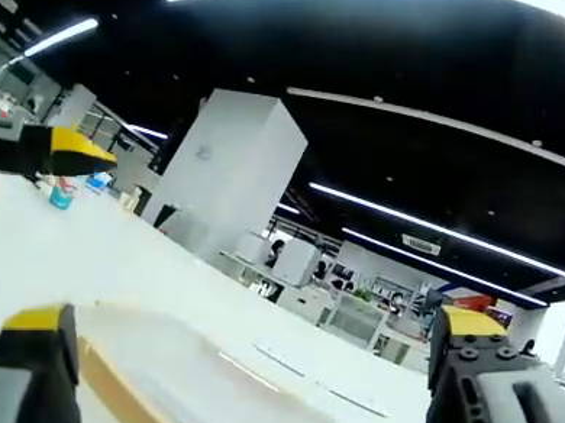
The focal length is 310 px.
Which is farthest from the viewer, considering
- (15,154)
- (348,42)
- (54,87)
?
(54,87)

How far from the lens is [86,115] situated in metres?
4.937

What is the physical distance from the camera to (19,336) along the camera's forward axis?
62 millimetres

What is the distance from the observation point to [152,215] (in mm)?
3326

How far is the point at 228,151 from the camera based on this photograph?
3.309m

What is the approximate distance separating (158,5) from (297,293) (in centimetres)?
327.3

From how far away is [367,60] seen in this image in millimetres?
2396

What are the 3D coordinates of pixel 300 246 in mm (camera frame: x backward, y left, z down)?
(-2741, -165, 320)

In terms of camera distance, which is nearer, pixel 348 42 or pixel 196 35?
pixel 348 42

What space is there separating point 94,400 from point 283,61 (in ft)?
10.467

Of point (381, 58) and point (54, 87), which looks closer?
point (381, 58)

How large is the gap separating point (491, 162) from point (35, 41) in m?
7.659

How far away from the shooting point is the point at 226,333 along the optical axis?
54.5 cm

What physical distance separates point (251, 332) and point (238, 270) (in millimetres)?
2558

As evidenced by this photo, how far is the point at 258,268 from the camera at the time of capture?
8.919ft

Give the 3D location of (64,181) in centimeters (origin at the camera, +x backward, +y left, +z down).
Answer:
(-65.8, 57.4, -6.6)

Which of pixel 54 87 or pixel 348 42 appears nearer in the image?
pixel 348 42

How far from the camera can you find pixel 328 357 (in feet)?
2.333

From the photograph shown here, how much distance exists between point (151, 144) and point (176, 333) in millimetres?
5584

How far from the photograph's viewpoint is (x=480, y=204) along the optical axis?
3.584 meters

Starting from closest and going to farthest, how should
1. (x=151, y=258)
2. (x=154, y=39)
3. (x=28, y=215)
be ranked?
(x=28, y=215)
(x=151, y=258)
(x=154, y=39)

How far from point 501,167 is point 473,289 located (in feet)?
13.835

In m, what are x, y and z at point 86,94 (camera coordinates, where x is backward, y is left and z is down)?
(-4.820, 3.867, -2.257)
